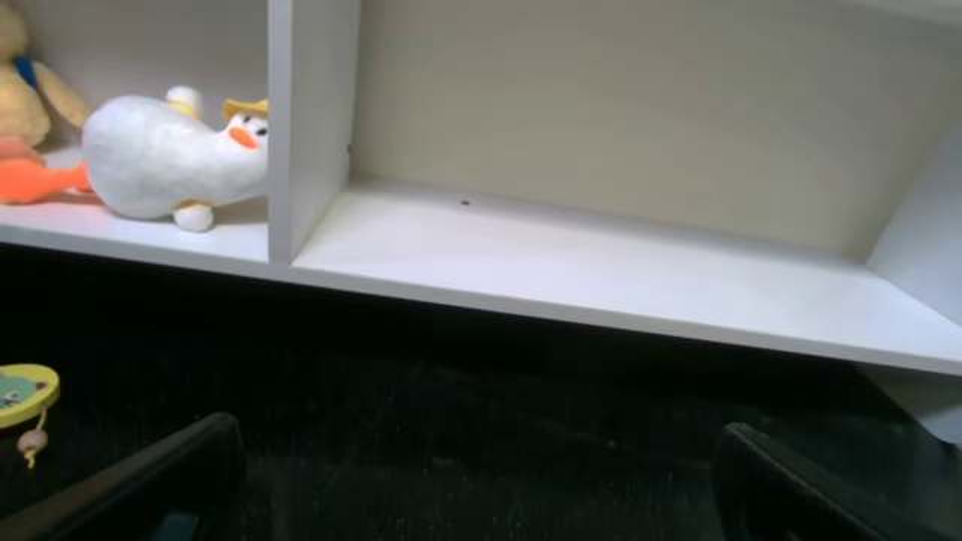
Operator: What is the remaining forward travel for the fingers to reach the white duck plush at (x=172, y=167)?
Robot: Approximately 22.3 cm.
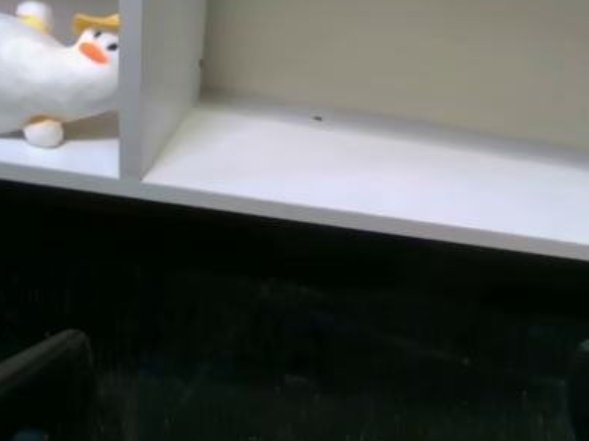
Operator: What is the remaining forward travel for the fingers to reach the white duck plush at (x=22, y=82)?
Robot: Approximately 22.3 cm.
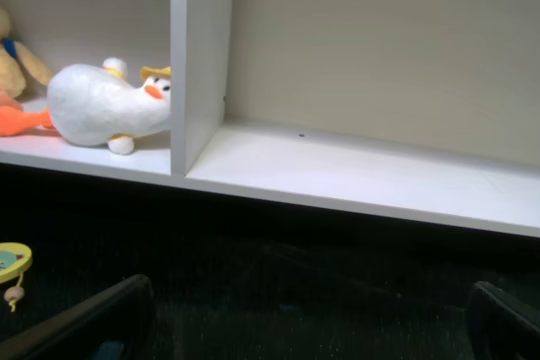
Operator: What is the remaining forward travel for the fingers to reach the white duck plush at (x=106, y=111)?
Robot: Approximately 22.3 cm.
